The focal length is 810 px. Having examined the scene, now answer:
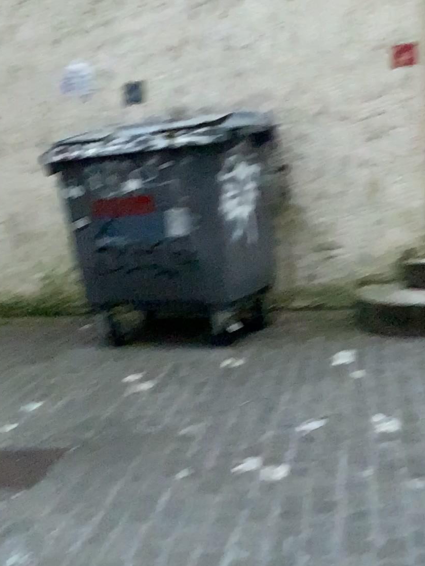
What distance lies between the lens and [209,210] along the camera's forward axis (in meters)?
4.47

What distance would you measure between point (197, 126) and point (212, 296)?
99 centimetres

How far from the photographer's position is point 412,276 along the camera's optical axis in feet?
15.2

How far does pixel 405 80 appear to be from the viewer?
4665 millimetres

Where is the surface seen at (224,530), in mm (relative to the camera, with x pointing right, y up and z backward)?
(39, -795, -2672)

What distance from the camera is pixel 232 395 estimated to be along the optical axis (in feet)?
12.6

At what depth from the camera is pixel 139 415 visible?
12.3ft

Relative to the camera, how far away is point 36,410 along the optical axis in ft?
13.0

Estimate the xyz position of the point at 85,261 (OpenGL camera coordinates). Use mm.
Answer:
(-773, 135, -4999)

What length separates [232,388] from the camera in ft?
12.9

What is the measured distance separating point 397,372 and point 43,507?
1.76 m

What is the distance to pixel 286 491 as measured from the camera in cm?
286

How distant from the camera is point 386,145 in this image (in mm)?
4763

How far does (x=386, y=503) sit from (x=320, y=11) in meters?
3.15

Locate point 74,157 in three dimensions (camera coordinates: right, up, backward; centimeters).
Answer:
(-83, 76, -487)
